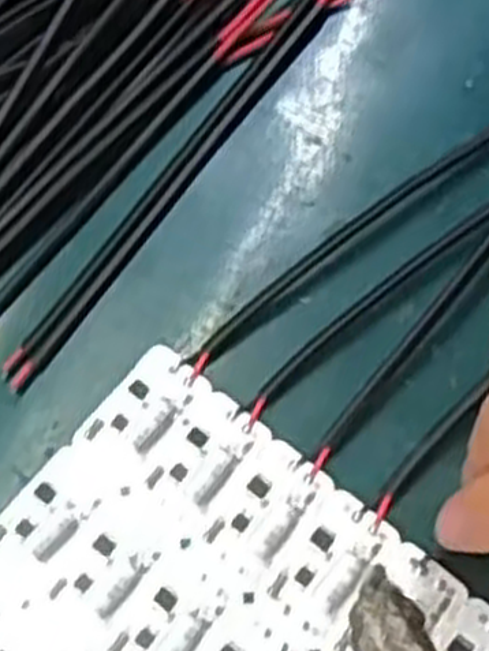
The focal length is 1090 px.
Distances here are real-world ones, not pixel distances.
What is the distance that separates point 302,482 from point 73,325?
0.244 feet

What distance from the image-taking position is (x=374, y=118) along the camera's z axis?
314 millimetres

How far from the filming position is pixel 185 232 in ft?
0.989

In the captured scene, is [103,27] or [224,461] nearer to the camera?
[224,461]

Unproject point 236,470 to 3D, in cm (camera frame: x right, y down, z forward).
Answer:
(-0.2, 3.6, 27.6)

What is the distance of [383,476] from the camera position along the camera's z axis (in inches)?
10.87

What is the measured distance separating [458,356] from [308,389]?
4.1 cm

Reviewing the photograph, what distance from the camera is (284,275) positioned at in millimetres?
296

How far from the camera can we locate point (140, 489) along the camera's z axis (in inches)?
10.79

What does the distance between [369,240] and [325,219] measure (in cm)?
1.4

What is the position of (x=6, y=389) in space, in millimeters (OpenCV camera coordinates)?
(-63, 17, 285)

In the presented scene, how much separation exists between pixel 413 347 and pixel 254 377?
0.043 m

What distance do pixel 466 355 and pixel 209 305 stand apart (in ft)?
0.226

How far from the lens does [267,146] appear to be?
31.1 centimetres

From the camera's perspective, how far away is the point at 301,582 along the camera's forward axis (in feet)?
0.871

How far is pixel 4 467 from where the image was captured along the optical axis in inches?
10.92

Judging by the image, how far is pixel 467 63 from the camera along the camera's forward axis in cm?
32.2

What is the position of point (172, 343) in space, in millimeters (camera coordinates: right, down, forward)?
(-19, 4, 289)

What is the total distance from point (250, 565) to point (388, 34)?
0.535ft
